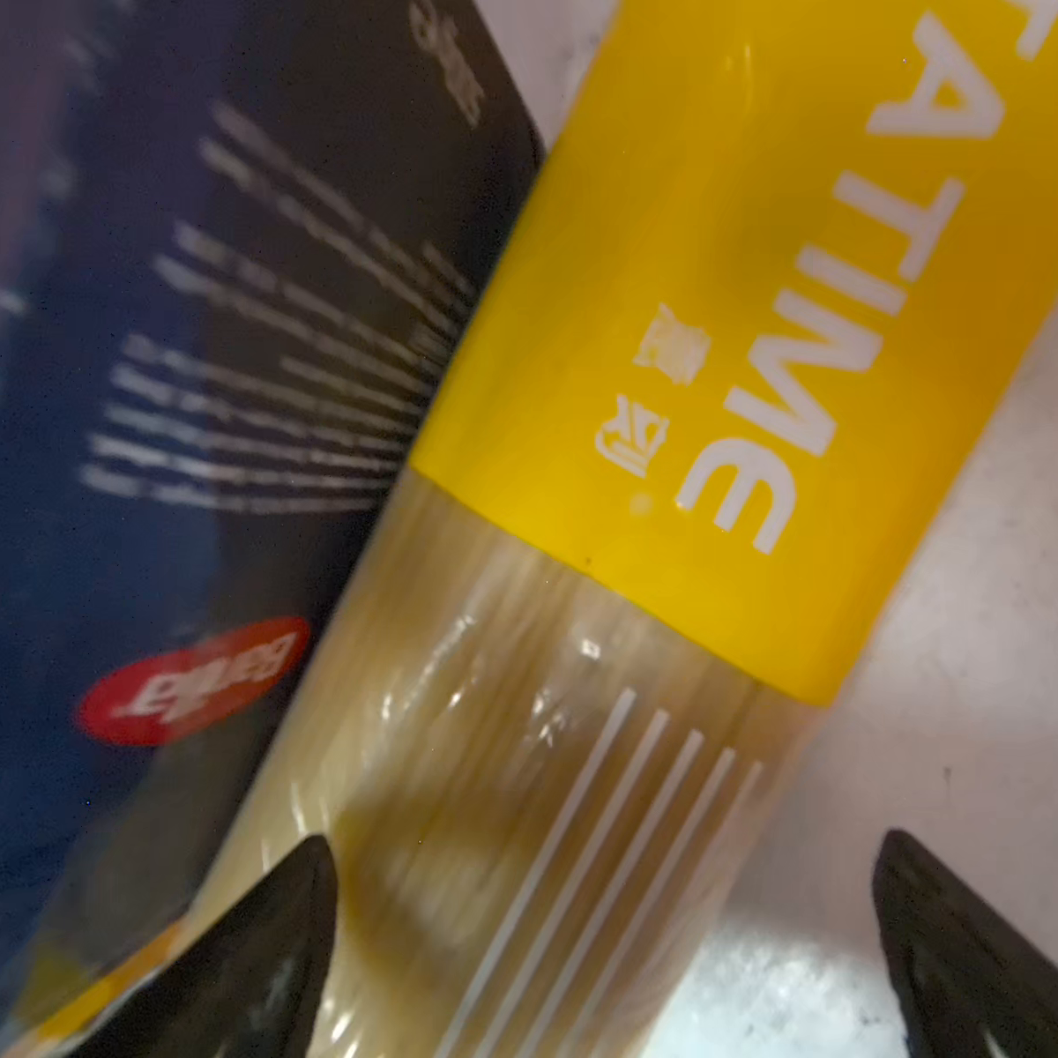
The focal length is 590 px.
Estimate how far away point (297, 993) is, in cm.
8.2
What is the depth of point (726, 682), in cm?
8.8
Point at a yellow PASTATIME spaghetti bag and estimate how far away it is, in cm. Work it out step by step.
Position in the image: (700, 365)
Edges: (457, 358), (886, 593)
Size in pixels = √((886 − 457)² + (593 − 358)²) = 489 px
Real size ≈ 7.5 cm
Distance = focal length × real size / size in pixels = 590 × 7.5 / 489 = 9.0 cm
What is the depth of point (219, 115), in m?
0.058
